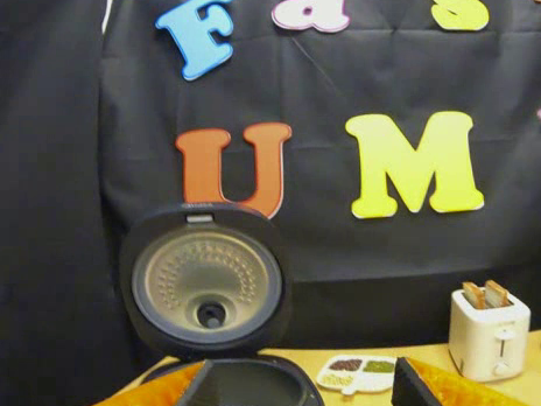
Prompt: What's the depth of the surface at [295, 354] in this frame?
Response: I'd estimate 84 centimeters.

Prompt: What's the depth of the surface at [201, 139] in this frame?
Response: I'd estimate 100 centimeters.

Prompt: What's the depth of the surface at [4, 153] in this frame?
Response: I'd estimate 75 centimeters.

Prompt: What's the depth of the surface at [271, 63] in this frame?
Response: I'd estimate 97 centimeters.

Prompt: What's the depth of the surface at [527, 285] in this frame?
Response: I'd estimate 80 centimeters.

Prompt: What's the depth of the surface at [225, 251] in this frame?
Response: I'd estimate 45 centimeters.

